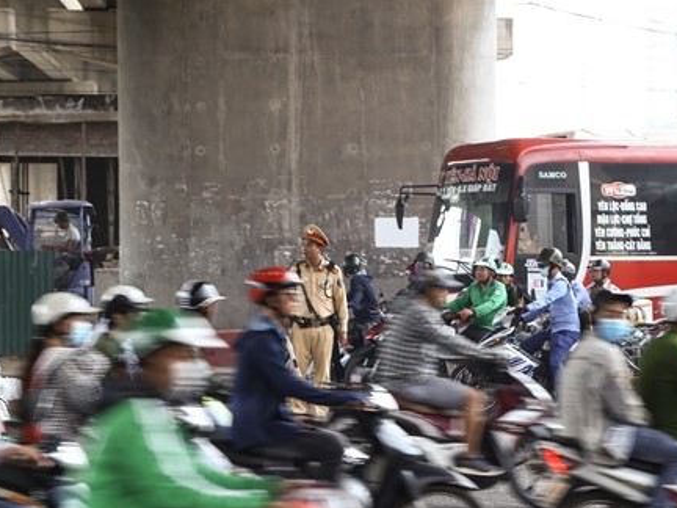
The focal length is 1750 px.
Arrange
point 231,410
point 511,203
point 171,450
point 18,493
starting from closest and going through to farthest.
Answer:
point 171,450
point 18,493
point 231,410
point 511,203

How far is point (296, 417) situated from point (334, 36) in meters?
17.3

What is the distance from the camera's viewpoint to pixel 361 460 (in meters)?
9.56

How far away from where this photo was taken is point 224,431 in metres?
9.61

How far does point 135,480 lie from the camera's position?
4927 millimetres

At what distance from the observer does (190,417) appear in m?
8.80

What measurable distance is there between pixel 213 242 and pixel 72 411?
58.8 ft

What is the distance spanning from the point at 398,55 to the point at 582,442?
1871 cm

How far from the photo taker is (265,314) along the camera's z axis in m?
9.58

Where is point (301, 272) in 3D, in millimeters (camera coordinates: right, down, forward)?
(-388, 190, 18449)

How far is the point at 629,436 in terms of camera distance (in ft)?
28.8

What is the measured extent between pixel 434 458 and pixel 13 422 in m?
2.59

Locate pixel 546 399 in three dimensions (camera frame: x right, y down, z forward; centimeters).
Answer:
(151, 106, 1280)

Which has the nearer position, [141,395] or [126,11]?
[141,395]

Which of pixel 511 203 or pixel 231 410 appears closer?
pixel 231 410

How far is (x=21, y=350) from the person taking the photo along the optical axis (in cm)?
2863

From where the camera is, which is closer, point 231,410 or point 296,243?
point 231,410

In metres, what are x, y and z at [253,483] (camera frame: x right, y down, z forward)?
(-0.29, 0.77, 5.89)

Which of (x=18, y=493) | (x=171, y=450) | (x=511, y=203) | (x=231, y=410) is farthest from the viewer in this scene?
(x=511, y=203)

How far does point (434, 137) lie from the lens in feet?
89.9

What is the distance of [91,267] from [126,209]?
302 inches

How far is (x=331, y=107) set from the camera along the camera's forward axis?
27037mm

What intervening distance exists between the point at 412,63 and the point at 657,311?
6.03 m
